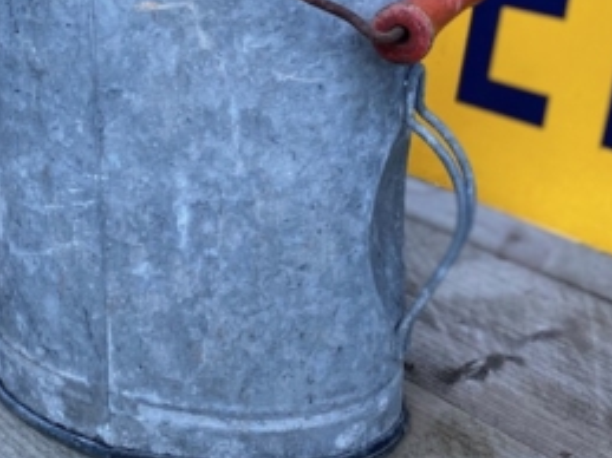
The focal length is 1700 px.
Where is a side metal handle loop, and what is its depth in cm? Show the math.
Pixel: (459, 185)
Edges: (400, 357), (421, 64)
Size in pixels = √((421 - 400)² + (357 - 64)²) = 294 px
Physical size ≈ 14.5 cm
Depth = focal length · physical size / size in pixels = 1700 · 14.5 / 294 = 83.8 cm
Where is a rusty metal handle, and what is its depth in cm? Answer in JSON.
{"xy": [381, 36], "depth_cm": 77.9}
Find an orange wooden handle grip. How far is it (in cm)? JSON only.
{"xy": [433, 8], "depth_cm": 78.7}
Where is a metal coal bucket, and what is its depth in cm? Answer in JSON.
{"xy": [183, 46], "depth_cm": 79.3}
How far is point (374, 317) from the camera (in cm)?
86.1
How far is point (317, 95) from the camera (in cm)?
80.3
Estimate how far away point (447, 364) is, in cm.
97.2
